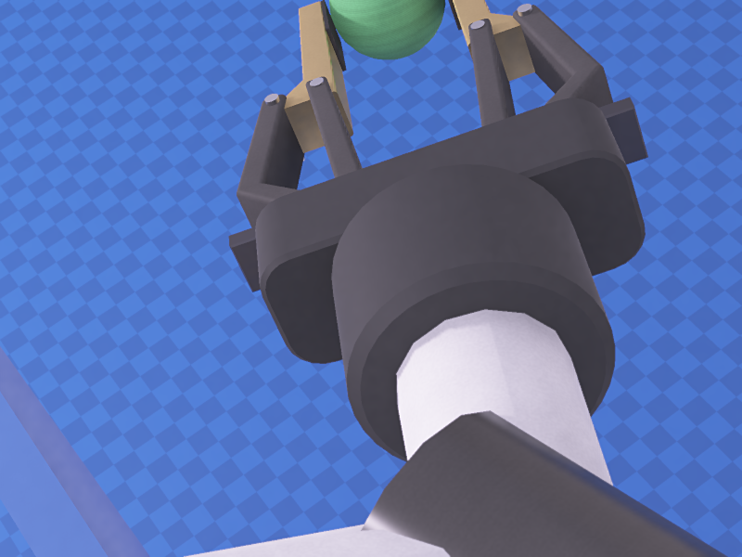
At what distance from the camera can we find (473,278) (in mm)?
357

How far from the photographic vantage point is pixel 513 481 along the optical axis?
0.307 meters

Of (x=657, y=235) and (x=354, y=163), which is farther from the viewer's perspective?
(x=657, y=235)

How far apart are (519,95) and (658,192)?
0.738ft

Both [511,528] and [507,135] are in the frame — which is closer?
[511,528]

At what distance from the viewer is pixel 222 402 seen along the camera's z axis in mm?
1716

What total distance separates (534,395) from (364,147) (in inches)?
61.28

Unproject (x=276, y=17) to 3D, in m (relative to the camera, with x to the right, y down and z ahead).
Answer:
(-0.122, -0.338, 2.038)

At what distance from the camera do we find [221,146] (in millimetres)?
1929

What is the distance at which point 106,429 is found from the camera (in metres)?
1.725

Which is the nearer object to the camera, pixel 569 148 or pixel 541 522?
pixel 541 522

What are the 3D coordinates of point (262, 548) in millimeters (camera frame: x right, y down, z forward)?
(-21, 52, 306)

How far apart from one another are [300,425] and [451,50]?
54.3 cm

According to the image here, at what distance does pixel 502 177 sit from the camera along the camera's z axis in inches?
15.35

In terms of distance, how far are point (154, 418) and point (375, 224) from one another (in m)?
1.365

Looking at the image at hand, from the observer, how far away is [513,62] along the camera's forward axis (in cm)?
48.7

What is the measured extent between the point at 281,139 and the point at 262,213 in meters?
0.056

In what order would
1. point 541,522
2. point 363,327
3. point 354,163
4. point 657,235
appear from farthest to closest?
1. point 657,235
2. point 354,163
3. point 363,327
4. point 541,522

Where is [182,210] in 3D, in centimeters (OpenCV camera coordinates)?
(-22.6, -8.2, 188.3)

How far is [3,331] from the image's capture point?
182.9 cm

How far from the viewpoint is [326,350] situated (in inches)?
16.77

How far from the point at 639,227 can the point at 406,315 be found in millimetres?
84

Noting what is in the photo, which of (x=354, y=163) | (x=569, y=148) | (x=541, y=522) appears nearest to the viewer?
(x=541, y=522)
